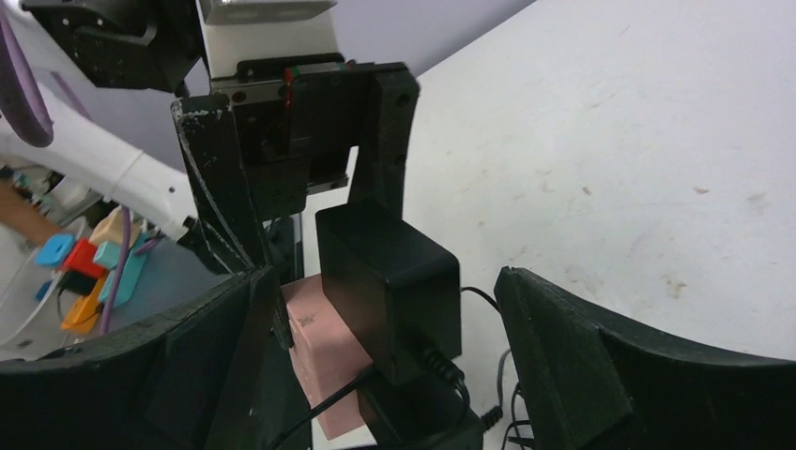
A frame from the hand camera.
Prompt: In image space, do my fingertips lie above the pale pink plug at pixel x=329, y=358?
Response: Yes.

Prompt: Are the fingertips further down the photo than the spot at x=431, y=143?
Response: Yes.

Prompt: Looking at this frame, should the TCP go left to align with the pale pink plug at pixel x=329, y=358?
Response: Yes

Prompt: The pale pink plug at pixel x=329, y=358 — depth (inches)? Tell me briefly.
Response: Close to 6.9 in.

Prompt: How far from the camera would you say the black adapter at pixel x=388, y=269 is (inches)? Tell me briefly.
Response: About 5.4 in.

